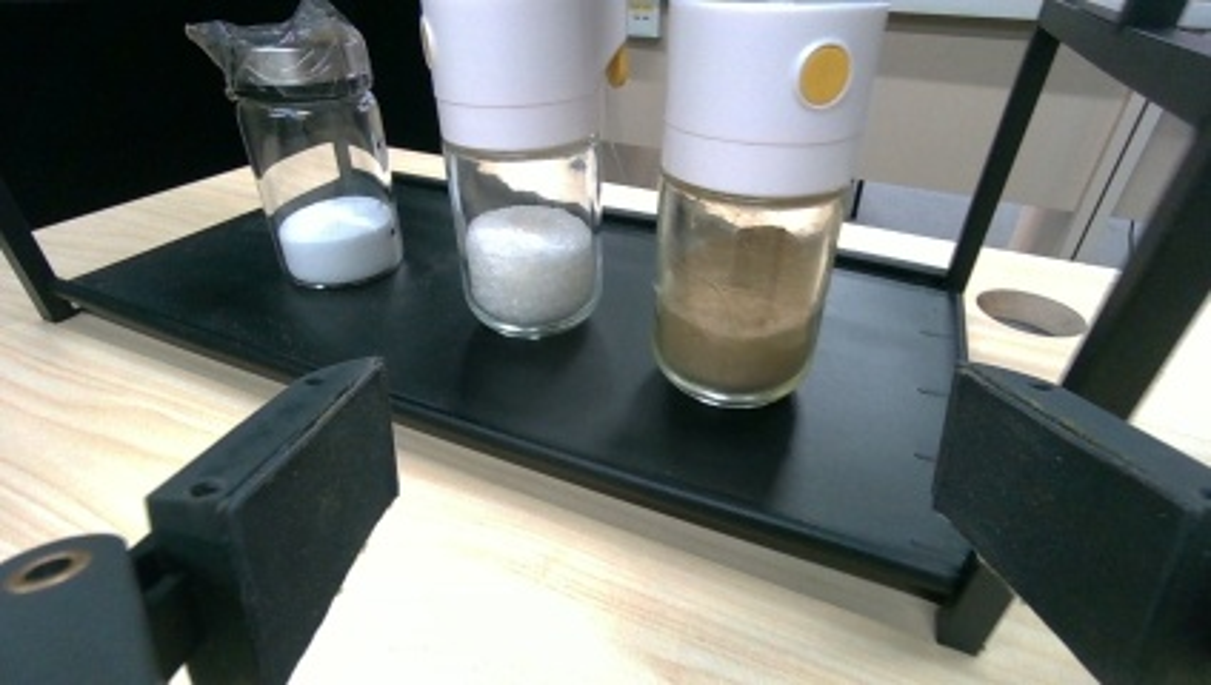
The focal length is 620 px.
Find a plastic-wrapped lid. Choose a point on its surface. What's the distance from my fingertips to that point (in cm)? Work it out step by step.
Where the fingertips would meet: pixel (653, 379), depth: about 11.2 cm
Plastic-wrapped lid: pixel (301, 64), depth: about 24.5 cm
Ahead = object depth - fingertip depth = 24.5 - 11.2 = 13.3 cm
Right of the fingertips: about -12.9 cm
Down from the fingertips: about -11.7 cm
Total distance = sqrt(ahead^2 + right^2 + down^2) = sqrt(13.3^2 + (-12.9)^2 + (-11.7)^2) = 21.9 cm
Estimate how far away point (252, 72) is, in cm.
24.7
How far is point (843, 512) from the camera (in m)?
0.185
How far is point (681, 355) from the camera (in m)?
0.216
